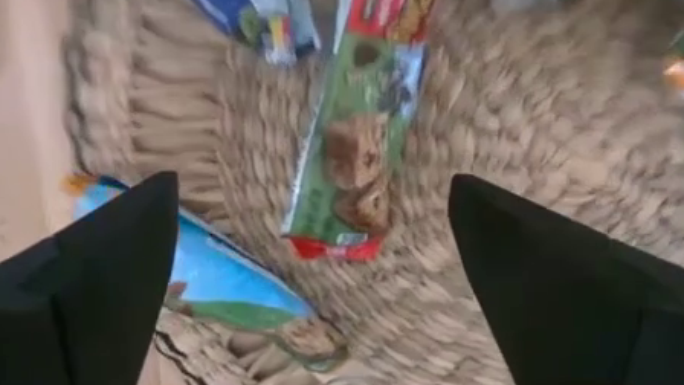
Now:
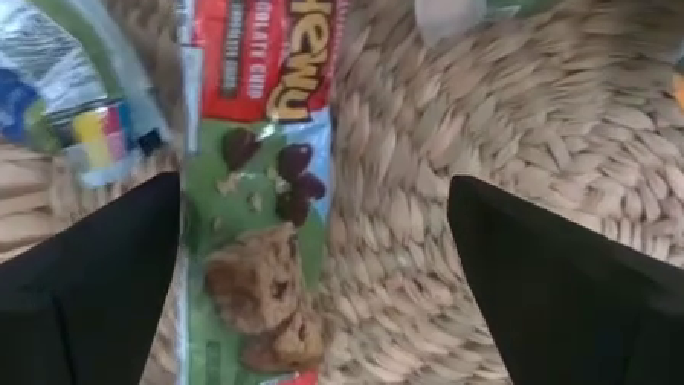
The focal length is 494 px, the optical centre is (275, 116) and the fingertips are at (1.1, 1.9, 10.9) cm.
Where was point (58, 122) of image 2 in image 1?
[261, 19]
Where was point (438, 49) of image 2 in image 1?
[504, 23]
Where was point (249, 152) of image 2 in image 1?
[371, 57]
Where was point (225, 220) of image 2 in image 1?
[345, 102]
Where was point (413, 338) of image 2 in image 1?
[450, 237]
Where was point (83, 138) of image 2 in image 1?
[272, 31]
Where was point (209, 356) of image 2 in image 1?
[312, 201]
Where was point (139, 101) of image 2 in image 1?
[304, 20]
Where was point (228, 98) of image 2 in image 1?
[364, 22]
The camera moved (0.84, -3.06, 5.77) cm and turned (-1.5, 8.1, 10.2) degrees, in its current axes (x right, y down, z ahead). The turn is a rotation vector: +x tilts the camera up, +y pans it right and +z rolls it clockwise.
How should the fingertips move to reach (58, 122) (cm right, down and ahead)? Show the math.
Same point in image 1: (261, 19)
Lens distortion: small
Without the rotation = (261, 19) rotated by (1.5, -8.1, -10.2) degrees = (172, 14)
Shift in x = 172 - 58 = 114 px
Pixels from centre = 172 - 275 = -103 px
Depth = (focal length * move right - pixels from centre * move ahead) / shift = (494 * 0.84 - (-103) * 5.77) / 114 = (414.96 - (-594.31)) / 114 = 1009.27 / 114 = 8.9 cm
Right of the camera = (x - centre x) * depth / focal length = (58 - 275) * 8.9 / 494 = -3.9 cm
Down from the camera = (y - centre y) * depth / focal length = (122 - 116) * 8.9 / 494 = 0.1 cm
From the fingertips = (right, down, depth) - fingertips = (-3.9, 0.1, 8.9) - (1.1, 1.9, 10.9) = (-5.0, -1.8, -2.0) cm
If I closed now, would that point be between the fingertips? no
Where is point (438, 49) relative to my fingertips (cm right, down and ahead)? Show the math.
Same point in image 1: (504, 23)
Lens distortion: small
Without the rotation = (504, 23) rotated by (1.5, -8.1, -10.2) degrees = (405, -17)
Shift in y = -17 - 49 = -66 px
Pixels from centre = -17 - 116 = -133 px
Depth = (focal length * move down - pixels from centre * move ahead) / shift = (494 * (-3.06) - (-133) * 5.77) / (-66) = (-1511.64 - (-767.41)) / (-66) = -744.23 / (-66) = 11.3 cm
Right of the camera = (x - centre x) * depth / focal length = (438 - 275) * 11.3 / 494 = 3.7 cm
Down from the camera = (y - centre y) * depth / focal length = (49 - 116) * 11.3 / 494 = -1.5 cm
From the fingertips = (right, down, depth) - fingertips = (3.7, -1.5, 11.3) - (1.1, 1.9, 10.9) = (2.6, -3.4, 0.4) cm
If I closed now, would that point be between the fingertips? no
